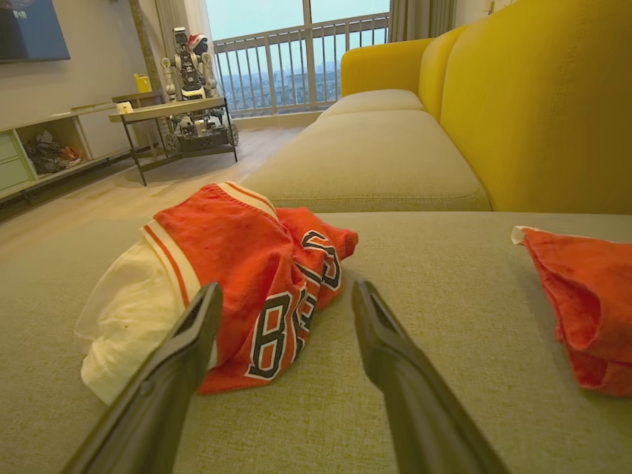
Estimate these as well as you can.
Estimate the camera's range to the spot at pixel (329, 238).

The depth is 293 millimetres.

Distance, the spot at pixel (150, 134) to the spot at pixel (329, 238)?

About 3404 millimetres.

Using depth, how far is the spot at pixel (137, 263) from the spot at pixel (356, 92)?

2956 millimetres or so.

